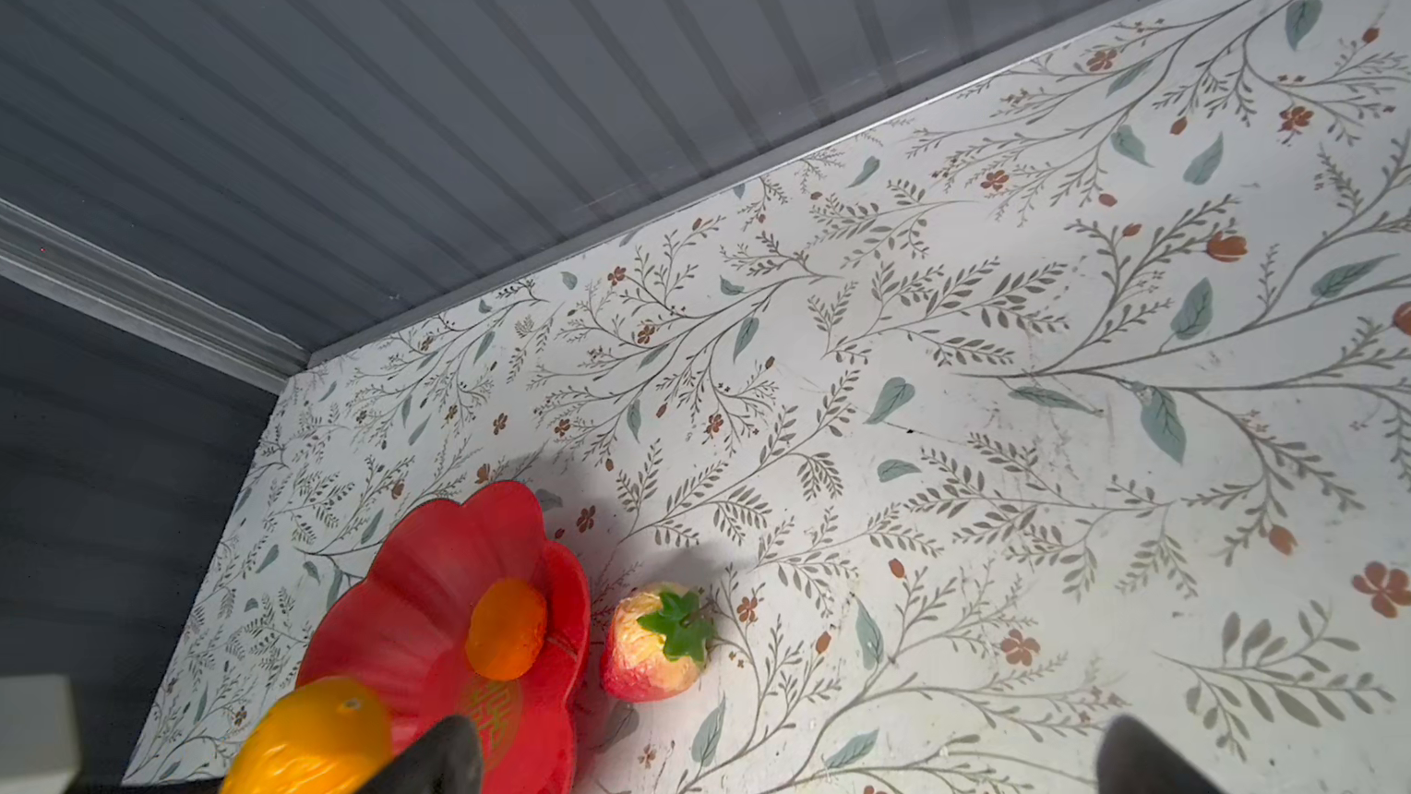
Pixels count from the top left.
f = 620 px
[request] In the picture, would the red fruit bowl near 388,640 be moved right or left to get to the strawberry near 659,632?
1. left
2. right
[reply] 2
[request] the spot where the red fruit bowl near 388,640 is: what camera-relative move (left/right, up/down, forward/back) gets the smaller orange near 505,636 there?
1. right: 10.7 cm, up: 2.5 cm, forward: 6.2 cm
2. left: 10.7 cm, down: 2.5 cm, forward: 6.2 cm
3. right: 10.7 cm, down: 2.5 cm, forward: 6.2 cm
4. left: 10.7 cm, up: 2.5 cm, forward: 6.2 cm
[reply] 2
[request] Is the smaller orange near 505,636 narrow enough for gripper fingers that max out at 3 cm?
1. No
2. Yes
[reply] 1
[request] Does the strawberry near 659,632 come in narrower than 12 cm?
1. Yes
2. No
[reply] 1
